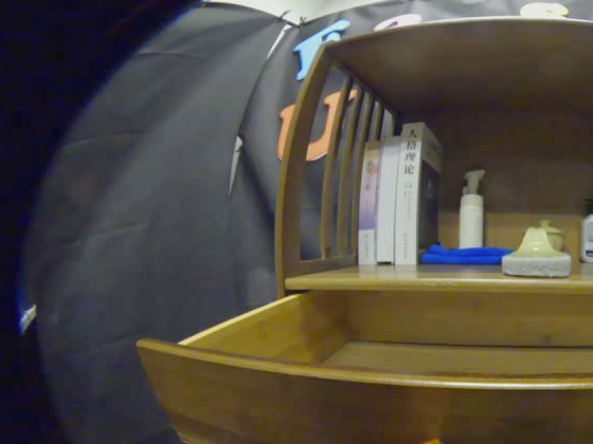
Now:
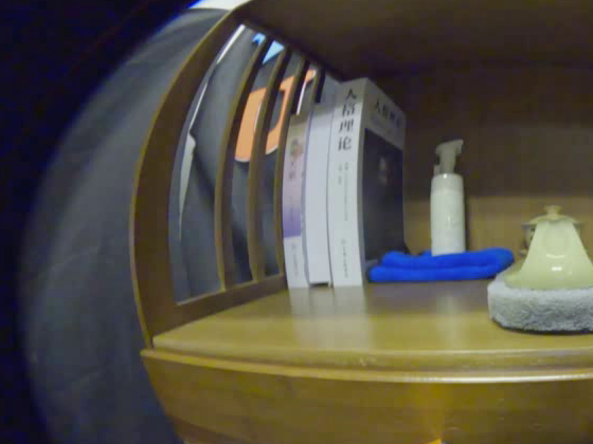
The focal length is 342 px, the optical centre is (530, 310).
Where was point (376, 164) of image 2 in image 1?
[426, 184]
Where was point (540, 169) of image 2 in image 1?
[538, 193]
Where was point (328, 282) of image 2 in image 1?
[391, 262]
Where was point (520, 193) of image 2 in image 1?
[522, 210]
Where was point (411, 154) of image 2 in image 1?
[446, 177]
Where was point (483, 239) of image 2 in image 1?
[495, 240]
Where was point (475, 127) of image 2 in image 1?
[493, 159]
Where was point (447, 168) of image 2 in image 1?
[472, 190]
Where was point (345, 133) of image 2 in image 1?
[409, 162]
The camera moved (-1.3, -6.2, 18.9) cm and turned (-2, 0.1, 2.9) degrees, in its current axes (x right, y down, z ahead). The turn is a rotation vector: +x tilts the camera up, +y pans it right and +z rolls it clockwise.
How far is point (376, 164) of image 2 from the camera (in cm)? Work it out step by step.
Same point in image 1: (426, 184)
Lens distortion: too large to triangulate
Depth by eye: about 33.2 cm
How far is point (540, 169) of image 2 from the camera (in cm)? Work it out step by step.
Same point in image 1: (538, 193)
Lens distortion: too large to triangulate
Depth by eye: about 44.2 cm
